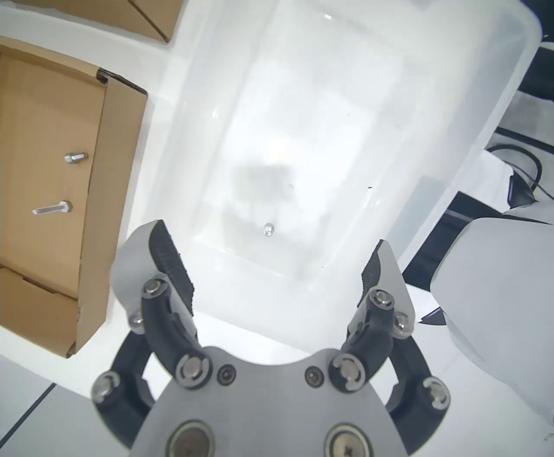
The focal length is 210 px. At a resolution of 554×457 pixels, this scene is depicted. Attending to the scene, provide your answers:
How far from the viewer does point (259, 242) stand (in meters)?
0.252

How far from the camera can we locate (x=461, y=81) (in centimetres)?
19.6

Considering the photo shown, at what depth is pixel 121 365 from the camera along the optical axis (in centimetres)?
6.9

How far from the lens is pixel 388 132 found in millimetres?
214

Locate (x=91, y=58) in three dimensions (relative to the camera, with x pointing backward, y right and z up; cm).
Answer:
(-19.7, -18.8, 18.1)

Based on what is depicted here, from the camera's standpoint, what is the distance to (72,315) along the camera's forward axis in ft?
0.867

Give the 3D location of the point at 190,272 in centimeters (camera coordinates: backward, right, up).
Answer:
(-26.6, -10.3, -5.5)

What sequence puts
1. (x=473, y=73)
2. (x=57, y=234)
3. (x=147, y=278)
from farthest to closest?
(x=57, y=234) → (x=473, y=73) → (x=147, y=278)

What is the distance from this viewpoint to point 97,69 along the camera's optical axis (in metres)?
0.142

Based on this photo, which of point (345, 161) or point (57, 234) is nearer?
point (345, 161)

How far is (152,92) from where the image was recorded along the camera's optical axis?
206 millimetres

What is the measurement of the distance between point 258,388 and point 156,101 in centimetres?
26.2

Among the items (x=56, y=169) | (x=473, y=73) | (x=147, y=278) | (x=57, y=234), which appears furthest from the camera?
(x=57, y=234)

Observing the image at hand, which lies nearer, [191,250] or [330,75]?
[330,75]

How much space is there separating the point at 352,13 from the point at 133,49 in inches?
8.65

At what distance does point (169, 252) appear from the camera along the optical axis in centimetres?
9.9

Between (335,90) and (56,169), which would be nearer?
(335,90)

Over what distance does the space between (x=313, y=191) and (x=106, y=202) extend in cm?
21.9

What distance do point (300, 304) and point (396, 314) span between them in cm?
21.4

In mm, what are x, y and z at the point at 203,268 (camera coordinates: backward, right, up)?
(-264, -85, -48)

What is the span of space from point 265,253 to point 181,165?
0.141 metres

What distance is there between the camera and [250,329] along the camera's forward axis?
0.960ft

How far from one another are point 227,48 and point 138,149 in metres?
0.139
